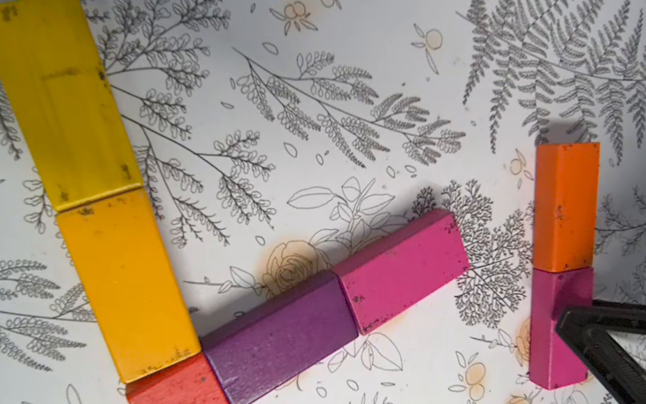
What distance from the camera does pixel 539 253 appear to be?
244 mm

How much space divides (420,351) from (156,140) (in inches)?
5.92

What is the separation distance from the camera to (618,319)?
8.51 inches

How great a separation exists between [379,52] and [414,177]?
2.09 inches

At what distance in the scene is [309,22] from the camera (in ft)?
0.647

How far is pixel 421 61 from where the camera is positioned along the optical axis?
0.712 feet

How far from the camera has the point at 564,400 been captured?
0.874 ft

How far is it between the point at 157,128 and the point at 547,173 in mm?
183

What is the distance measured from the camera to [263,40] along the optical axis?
0.191 metres

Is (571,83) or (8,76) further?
(571,83)

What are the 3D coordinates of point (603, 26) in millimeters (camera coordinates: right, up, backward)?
(147, 84, -256)

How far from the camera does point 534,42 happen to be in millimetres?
239

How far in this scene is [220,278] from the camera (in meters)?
0.189

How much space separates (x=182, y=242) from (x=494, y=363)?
6.77 inches

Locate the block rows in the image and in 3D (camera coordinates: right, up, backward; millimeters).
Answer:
(273,345), at (-19, -54, -184)

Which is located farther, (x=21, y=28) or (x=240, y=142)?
(x=240, y=142)

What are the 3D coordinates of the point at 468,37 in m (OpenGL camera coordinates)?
(0.067, 0.070, -0.225)
